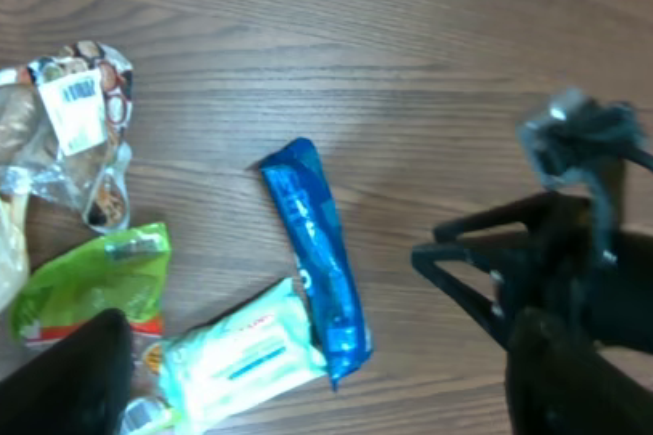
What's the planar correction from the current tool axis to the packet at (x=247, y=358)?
left: 5.0 cm and down: 24.8 cm
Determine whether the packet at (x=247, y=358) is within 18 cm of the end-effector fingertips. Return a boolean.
false
